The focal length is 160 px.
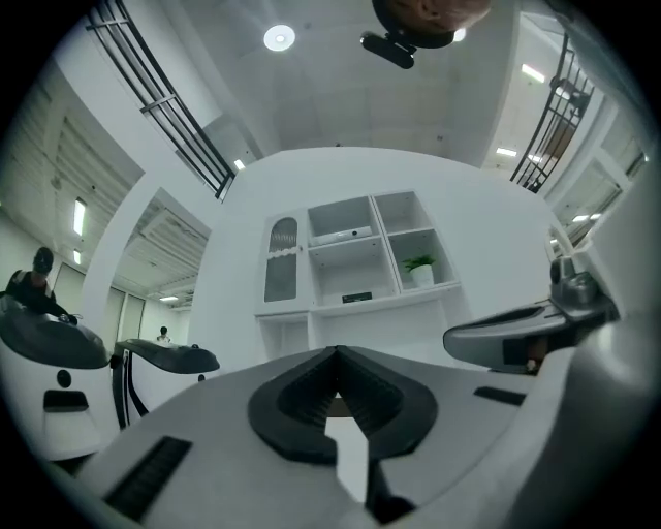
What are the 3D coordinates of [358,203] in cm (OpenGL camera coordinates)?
(15.7, 39.0, -91.5)

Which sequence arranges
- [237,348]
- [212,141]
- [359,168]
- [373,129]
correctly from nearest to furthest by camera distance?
[237,348]
[359,168]
[212,141]
[373,129]

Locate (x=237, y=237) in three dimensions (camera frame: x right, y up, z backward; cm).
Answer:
(-93.7, 28.4, -136.4)

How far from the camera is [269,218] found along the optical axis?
3.179ft

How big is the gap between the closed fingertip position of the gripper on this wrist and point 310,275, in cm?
67.3

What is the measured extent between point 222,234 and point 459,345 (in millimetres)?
1942

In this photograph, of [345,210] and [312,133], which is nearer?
[345,210]

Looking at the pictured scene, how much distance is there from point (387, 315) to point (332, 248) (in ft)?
1.55

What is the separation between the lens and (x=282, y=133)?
3.22 m

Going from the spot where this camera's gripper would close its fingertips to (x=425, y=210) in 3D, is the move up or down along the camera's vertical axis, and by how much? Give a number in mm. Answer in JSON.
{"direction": "up", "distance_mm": 361}

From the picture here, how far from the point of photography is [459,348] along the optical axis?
4.09 inches

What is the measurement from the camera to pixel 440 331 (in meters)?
0.71

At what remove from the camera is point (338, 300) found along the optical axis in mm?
901

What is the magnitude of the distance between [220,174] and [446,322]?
324.8 cm

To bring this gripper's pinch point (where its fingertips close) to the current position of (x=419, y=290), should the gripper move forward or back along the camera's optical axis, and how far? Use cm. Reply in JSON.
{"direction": "forward", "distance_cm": 49.2}

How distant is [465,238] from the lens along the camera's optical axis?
882mm

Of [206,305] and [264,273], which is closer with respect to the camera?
[264,273]

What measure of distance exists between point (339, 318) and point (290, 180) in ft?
5.03

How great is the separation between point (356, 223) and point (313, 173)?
3.120ft

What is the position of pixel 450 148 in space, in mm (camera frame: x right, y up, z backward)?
(3458, 3482, -3277)

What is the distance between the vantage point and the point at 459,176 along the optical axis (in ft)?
3.72

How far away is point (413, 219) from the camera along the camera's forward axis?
0.92 metres

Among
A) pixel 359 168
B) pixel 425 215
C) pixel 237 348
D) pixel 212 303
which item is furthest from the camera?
pixel 359 168

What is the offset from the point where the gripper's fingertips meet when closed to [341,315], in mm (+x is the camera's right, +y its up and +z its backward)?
(37, -223, -734)

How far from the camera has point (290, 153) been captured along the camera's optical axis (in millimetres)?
1959

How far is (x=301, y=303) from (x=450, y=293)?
2.384ft

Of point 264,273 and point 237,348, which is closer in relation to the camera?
point 264,273
